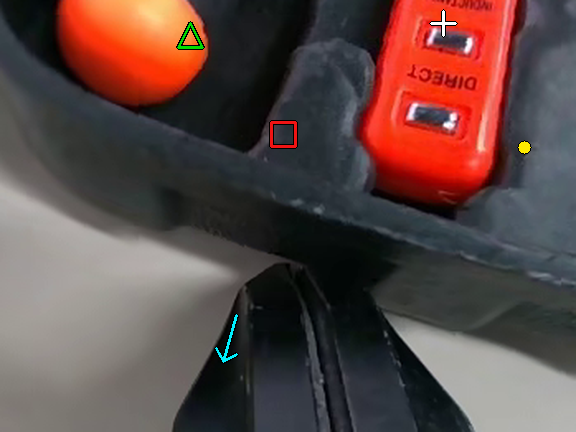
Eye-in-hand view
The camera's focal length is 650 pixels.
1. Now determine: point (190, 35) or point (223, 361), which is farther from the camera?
Point (190, 35).
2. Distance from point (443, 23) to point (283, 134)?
1.3 inches.
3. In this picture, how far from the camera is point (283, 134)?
3.5 inches.
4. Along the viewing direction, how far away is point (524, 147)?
3.8 inches.
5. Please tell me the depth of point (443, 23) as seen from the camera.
4.0 inches.
